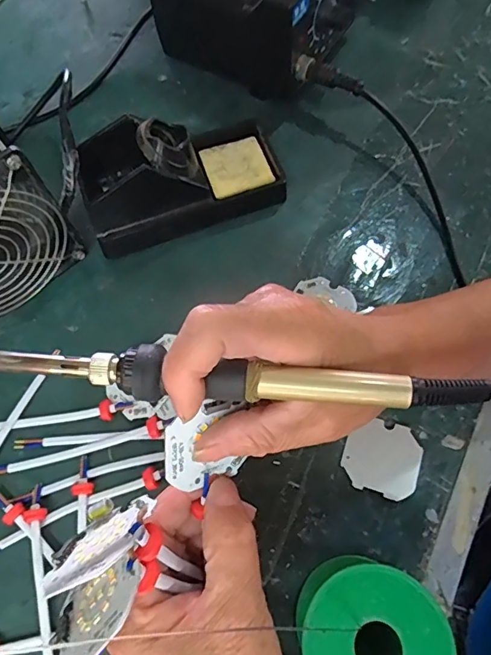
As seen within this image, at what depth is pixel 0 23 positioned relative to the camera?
0.484 meters

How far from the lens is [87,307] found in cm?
36.2

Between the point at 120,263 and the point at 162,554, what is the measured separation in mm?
230

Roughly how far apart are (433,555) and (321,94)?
1.229 ft

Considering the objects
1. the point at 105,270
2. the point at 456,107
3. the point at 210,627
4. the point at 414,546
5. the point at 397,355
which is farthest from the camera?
the point at 456,107

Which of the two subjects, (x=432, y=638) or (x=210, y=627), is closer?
(x=210, y=627)

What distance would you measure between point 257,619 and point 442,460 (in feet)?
0.584

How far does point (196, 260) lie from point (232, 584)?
0.788 ft

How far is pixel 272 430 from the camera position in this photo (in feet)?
0.671

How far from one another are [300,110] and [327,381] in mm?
317

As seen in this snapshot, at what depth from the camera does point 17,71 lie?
0.456m

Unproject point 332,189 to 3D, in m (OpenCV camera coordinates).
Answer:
(0.071, -0.114, 0.395)

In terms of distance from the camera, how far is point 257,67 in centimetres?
40.5

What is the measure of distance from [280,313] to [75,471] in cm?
20.7

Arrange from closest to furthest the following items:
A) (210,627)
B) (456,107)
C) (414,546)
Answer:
(210,627) → (414,546) → (456,107)

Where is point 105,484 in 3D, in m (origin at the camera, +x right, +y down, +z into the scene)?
(-0.092, 0.102, 0.314)

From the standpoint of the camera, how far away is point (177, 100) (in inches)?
17.09

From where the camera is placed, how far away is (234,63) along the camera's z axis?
0.414m

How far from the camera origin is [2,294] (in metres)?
0.343

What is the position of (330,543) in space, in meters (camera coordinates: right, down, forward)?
(0.053, 0.134, 0.299)

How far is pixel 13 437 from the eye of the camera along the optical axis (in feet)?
1.074

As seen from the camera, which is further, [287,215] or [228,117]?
[228,117]
